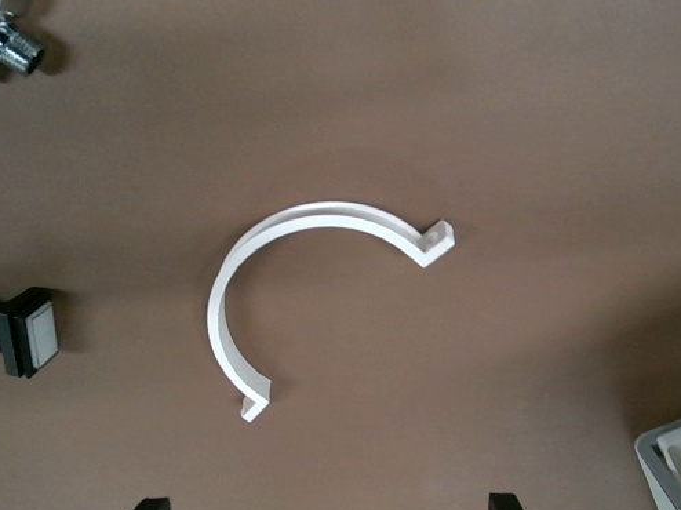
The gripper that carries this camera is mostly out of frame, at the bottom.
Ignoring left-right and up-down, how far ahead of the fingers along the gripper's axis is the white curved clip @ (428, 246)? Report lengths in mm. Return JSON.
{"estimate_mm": 171}
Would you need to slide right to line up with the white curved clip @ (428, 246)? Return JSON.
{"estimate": true}
